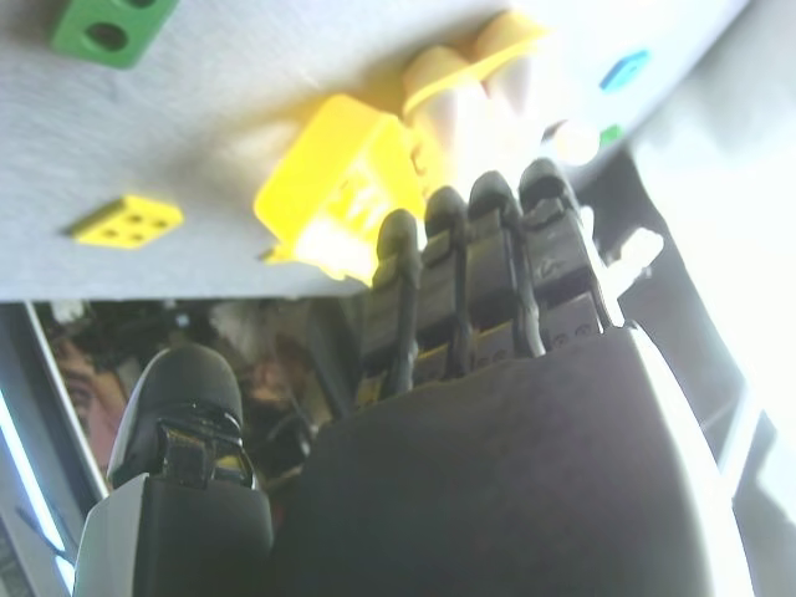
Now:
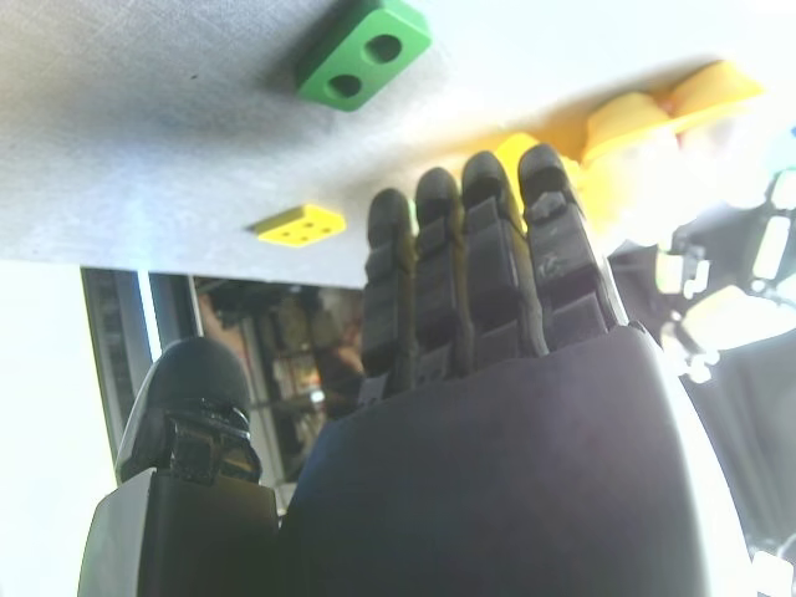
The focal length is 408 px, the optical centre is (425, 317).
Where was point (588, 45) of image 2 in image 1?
out of view
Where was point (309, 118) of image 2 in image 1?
[85, 84]
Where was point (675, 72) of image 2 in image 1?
[470, 23]
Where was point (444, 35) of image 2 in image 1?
out of view
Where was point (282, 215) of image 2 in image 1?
[101, 211]
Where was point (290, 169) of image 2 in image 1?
[87, 151]
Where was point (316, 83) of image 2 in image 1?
[71, 35]
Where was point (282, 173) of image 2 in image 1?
[79, 156]
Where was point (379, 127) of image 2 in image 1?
[177, 92]
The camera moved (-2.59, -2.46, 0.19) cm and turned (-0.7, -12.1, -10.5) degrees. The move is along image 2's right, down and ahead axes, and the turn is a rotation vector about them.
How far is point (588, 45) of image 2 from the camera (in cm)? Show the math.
Same point in image 1: out of view, so can't triangulate
Estimated depth ≈ 15.3 cm
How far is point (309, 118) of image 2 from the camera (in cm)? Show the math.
Same point in image 1: (85, 84)
Lens distortion: too large to triangulate
Estimated depth ≈ 15.5 cm
